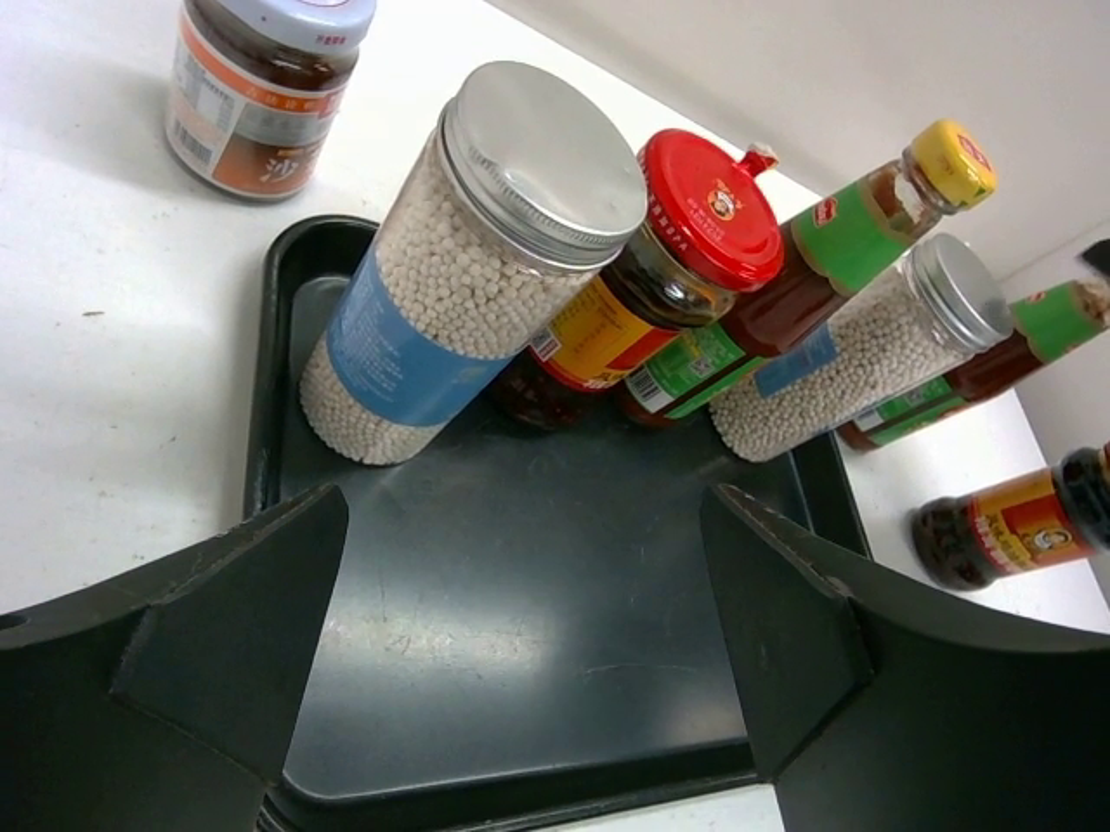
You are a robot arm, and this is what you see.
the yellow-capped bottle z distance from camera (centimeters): 26.2
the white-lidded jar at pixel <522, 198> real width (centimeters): 5.3
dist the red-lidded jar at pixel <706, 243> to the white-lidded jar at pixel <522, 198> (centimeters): 8.7
